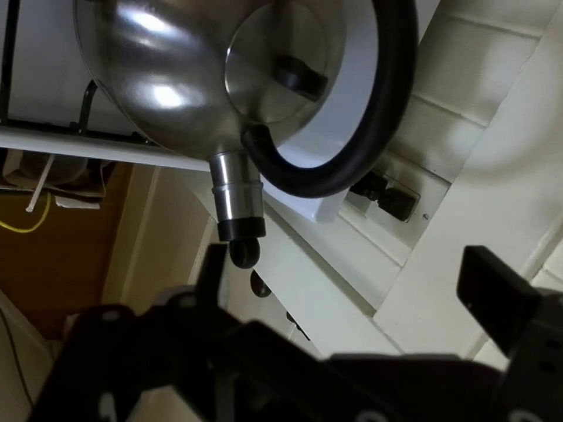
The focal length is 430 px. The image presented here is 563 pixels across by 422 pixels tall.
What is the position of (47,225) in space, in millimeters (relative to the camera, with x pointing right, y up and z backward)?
(-756, -47, -1357)

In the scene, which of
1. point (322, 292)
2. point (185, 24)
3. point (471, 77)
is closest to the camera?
point (185, 24)

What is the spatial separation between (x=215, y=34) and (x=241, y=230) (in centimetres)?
13.2

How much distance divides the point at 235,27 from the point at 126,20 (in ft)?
0.221

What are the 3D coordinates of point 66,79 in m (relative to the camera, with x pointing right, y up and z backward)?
(-0.182, 0.111, -0.356)

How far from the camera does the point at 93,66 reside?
0.299 meters

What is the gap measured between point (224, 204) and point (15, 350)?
125.7 cm

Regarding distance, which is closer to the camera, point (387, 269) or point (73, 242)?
point (387, 269)

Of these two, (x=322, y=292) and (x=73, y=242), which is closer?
(x=322, y=292)

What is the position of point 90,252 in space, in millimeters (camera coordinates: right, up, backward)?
(-677, -146, -1491)

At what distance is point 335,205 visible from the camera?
470mm

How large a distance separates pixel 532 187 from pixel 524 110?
0.225 feet

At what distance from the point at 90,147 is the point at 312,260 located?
0.307m

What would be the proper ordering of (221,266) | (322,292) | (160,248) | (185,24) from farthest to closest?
(160,248), (322,292), (185,24), (221,266)

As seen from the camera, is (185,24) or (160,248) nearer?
(185,24)

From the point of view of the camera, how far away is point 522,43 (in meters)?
0.396

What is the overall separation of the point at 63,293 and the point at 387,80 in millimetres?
1602

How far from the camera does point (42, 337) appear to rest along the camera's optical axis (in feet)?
5.009

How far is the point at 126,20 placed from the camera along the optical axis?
0.254m

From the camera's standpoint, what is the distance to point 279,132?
0.303 m

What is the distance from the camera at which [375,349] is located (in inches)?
18.92

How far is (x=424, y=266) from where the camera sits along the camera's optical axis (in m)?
0.447

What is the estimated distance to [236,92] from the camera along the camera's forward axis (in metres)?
0.264
